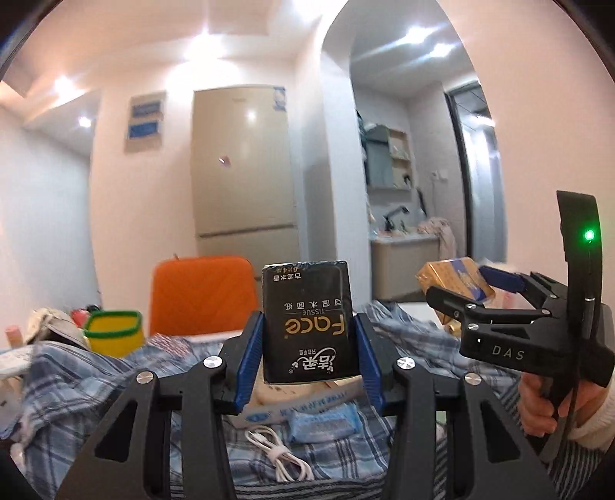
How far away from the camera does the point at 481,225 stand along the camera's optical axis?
108.39 inches

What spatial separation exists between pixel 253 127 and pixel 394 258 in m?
1.209

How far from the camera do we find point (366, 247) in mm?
1481

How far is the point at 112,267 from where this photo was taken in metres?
1.296

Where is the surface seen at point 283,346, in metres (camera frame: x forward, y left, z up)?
(0.107, 0.011, -0.043)

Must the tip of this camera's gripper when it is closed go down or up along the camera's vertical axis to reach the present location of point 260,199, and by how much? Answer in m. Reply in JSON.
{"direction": "up", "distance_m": 0.323}

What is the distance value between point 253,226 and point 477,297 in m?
1.082

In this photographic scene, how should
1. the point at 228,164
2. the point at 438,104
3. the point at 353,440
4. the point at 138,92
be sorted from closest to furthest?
1. the point at 353,440
2. the point at 228,164
3. the point at 138,92
4. the point at 438,104

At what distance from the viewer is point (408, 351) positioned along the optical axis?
382 mm

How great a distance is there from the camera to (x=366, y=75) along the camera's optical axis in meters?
1.680

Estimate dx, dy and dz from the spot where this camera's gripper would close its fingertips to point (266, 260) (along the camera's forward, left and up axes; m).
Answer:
(1.058, 0.200, 0.016)

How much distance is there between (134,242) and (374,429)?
1.744 m

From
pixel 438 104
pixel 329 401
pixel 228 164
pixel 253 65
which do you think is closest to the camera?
pixel 329 401

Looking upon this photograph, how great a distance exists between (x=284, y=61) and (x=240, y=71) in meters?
0.421

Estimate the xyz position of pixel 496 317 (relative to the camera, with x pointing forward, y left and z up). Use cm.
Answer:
(11.1, -12.2, -3.9)

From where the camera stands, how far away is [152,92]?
122.1 centimetres

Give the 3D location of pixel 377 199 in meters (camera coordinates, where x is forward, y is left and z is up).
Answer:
(1.988, -0.631, 0.512)

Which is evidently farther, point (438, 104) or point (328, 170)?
point (438, 104)

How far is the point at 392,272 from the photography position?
1.573 meters

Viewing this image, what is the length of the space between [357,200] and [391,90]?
1550mm

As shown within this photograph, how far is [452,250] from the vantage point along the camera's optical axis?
1.691 meters

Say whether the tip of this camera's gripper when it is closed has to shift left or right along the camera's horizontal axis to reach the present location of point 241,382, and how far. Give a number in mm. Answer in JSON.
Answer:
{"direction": "left", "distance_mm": 23}

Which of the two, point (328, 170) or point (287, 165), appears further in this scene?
point (328, 170)

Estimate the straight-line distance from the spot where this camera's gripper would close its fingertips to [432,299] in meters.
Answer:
0.107

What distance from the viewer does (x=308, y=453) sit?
0.617 ft

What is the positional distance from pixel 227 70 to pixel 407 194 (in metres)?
1.998
